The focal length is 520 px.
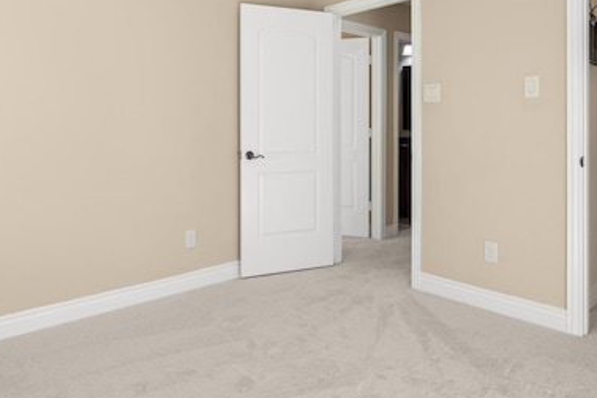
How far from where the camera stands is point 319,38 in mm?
4089

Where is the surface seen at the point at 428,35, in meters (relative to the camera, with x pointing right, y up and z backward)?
(0.88, 1.11, -3.43)

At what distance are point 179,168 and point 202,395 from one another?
1804 millimetres

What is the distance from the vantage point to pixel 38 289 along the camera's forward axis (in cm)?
306

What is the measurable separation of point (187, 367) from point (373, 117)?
138 inches

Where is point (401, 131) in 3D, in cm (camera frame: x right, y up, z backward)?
(120, 79, -596)

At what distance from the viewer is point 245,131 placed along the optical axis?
391 cm

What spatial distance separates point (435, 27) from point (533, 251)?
1568 mm

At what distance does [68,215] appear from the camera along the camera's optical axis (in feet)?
10.3

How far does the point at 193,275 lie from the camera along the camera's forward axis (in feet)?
12.4

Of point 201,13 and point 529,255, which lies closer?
point 529,255

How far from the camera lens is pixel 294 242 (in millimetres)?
4184

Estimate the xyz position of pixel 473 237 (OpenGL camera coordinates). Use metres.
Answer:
(1.12, -0.24, -3.32)

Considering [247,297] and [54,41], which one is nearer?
[54,41]

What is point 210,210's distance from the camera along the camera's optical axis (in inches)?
152

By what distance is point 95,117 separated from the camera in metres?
3.19

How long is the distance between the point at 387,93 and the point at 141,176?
294cm

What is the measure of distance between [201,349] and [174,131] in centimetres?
156

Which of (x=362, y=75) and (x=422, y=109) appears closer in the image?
(x=422, y=109)

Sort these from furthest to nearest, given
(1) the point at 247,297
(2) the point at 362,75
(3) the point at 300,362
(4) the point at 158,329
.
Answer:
(2) the point at 362,75
(1) the point at 247,297
(4) the point at 158,329
(3) the point at 300,362

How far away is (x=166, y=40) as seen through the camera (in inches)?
137

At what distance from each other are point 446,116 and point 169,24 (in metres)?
1.97

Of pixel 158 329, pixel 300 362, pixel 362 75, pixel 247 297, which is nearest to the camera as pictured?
pixel 300 362
